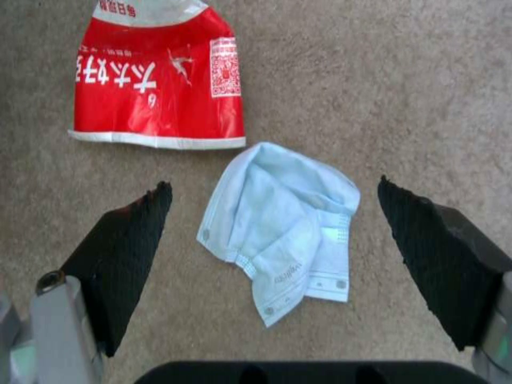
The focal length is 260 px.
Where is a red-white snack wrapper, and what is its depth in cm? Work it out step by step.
Location: (158, 88)
Edges: (76, 74), (239, 74)
Size in pixels = 239 − 76 = 163 px
Real size ≈ 15.0 cm
Depth = focal length × real size / size in pixels = 260 × 15.0 / 163 = 23.9 cm
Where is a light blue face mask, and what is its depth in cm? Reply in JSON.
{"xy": [282, 226], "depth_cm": 20.2}
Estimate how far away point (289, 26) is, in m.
0.264
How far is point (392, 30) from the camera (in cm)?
25.6
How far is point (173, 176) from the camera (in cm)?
24.1
